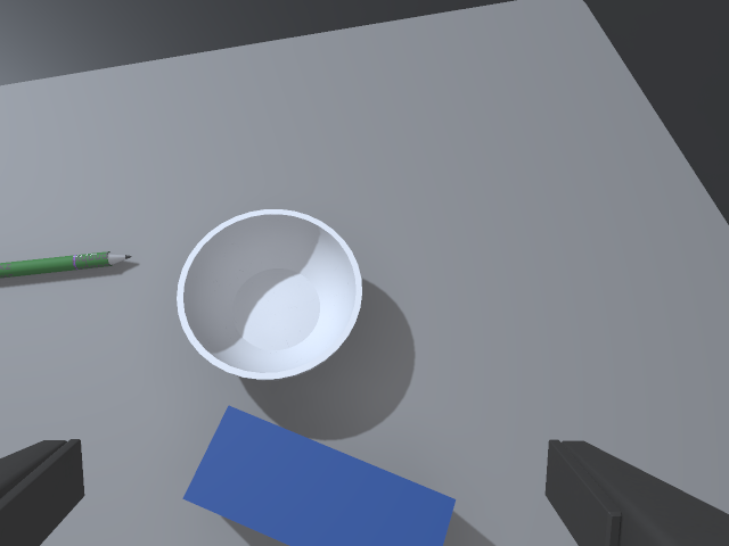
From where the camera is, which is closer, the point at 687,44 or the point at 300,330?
the point at 300,330

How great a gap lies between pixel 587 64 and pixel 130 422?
0.369 metres

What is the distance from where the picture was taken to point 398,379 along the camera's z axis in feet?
0.871

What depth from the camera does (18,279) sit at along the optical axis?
27.5cm

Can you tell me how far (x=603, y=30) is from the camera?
381 mm

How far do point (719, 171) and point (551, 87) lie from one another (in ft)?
0.397

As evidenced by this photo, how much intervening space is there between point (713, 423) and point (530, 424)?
0.319 ft

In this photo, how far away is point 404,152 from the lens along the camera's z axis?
32.3 centimetres

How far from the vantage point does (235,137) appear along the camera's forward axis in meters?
0.320

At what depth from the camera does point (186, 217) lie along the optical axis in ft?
0.970

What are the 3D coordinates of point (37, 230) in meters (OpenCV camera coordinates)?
(-0.183, -0.024, 0.287)

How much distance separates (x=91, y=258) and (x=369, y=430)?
172 millimetres

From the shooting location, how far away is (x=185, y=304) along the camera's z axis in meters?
0.243

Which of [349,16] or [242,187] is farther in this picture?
[349,16]

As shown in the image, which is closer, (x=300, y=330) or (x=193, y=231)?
(x=300, y=330)

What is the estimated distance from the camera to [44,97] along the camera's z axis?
324 mm

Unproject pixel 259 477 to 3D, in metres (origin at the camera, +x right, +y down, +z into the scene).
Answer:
(-0.043, 0.084, 0.210)
